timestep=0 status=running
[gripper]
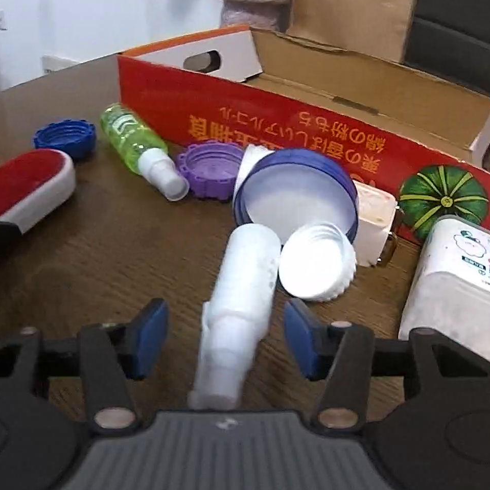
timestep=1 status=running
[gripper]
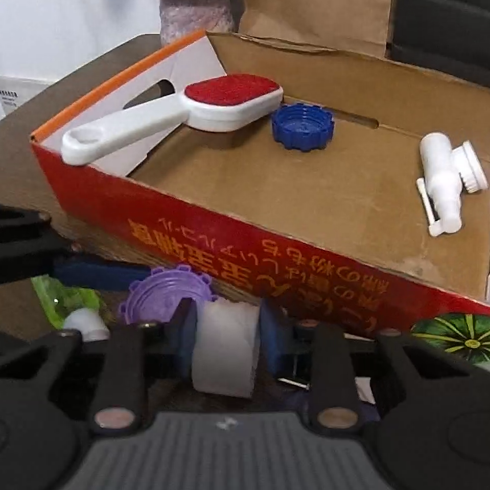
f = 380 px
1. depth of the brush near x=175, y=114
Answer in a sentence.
That's 266 millimetres.
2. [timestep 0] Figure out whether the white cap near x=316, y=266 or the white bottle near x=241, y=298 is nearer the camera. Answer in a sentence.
I'd say the white bottle.
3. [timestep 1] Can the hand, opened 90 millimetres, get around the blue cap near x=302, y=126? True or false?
True
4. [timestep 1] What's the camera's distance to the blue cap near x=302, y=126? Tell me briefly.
Close to 311 millimetres.
